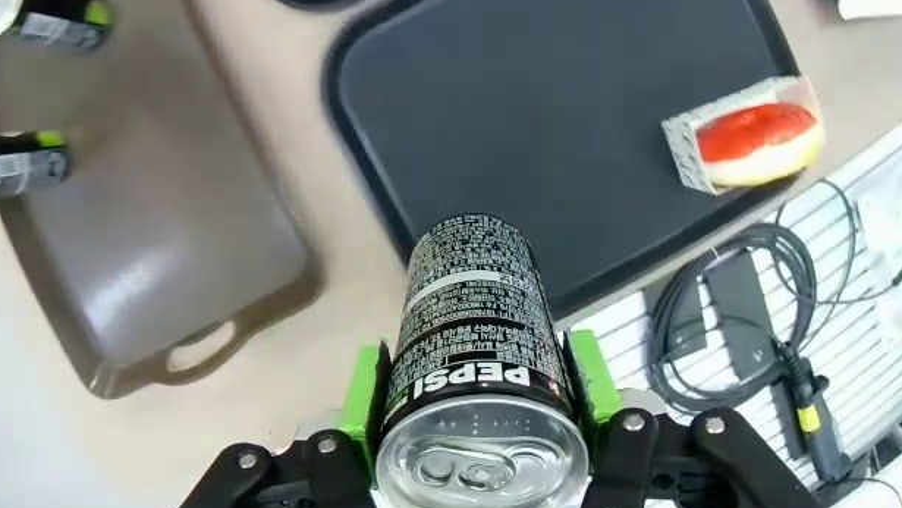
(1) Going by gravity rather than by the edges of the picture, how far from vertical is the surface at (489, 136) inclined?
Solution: approximately 89°
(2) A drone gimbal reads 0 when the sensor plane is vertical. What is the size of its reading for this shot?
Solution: approximately 76°
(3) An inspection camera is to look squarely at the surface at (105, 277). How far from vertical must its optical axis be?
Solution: approximately 1°
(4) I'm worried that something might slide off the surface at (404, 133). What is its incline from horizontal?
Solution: approximately 0°
